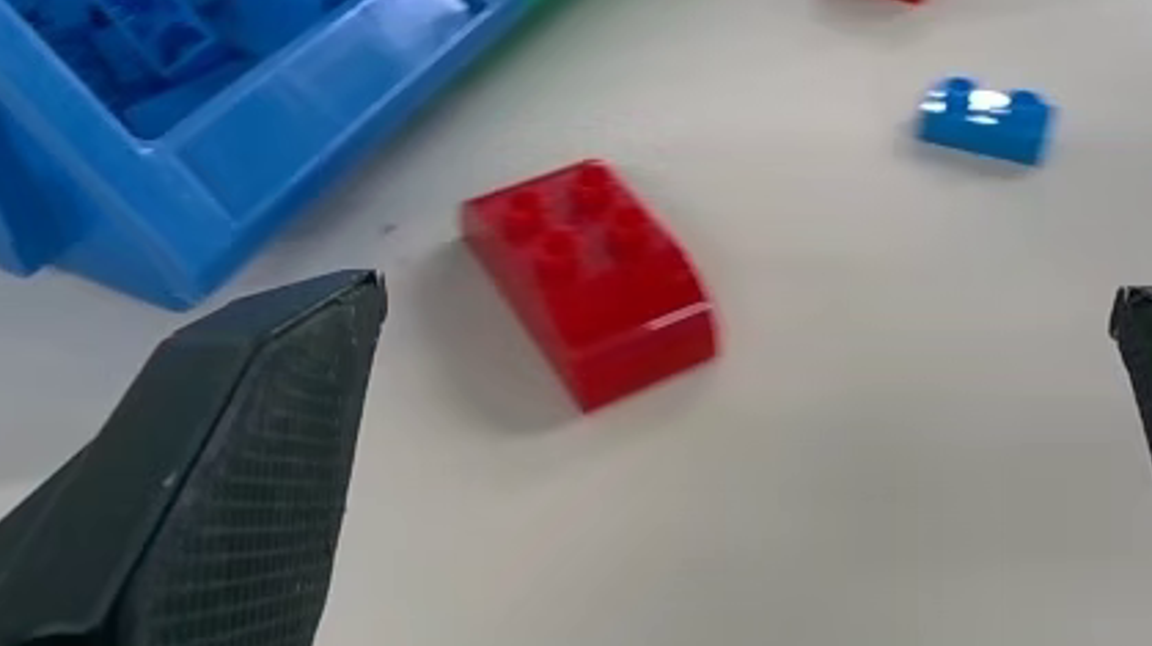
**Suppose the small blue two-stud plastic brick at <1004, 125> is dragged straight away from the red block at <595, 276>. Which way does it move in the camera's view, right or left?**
right

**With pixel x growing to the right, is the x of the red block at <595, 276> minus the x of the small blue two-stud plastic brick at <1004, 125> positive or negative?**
negative

